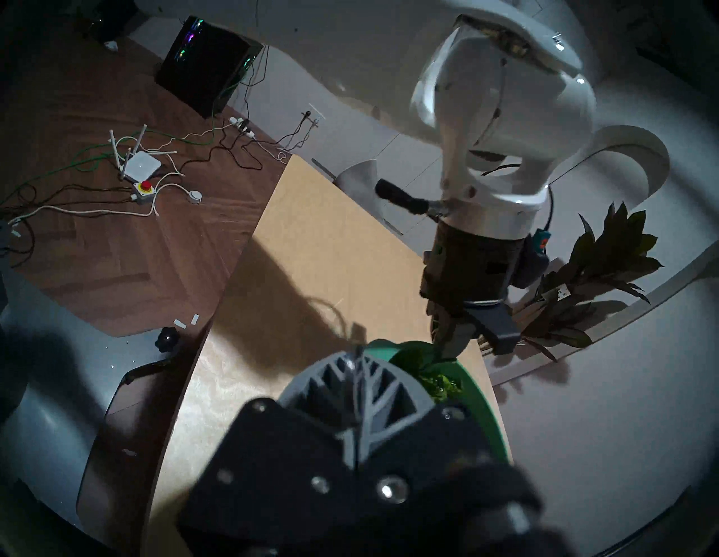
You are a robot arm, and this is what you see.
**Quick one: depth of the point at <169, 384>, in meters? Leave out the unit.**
0.773

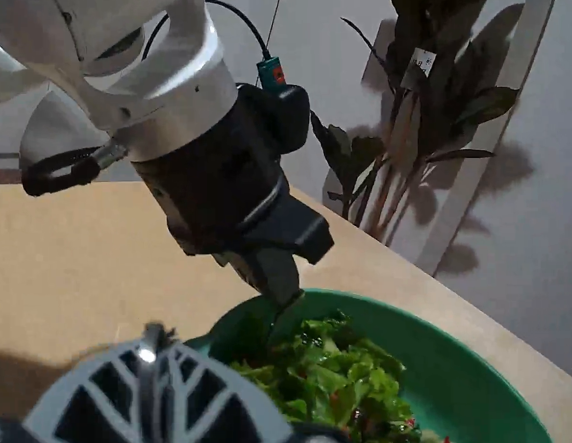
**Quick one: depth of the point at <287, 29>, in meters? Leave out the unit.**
2.372

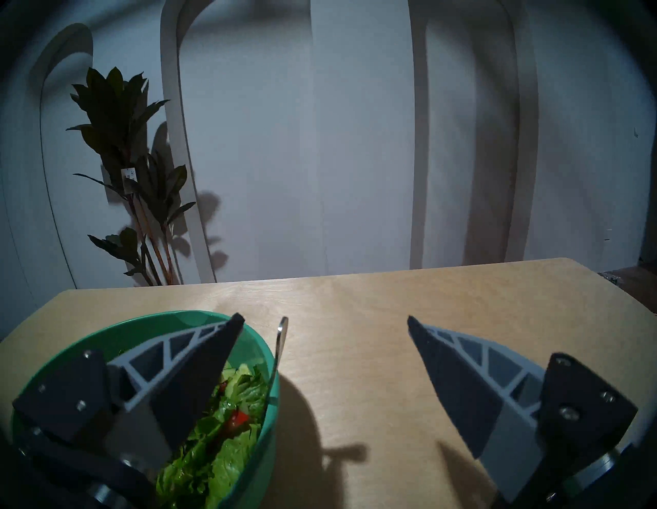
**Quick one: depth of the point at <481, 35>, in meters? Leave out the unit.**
1.204

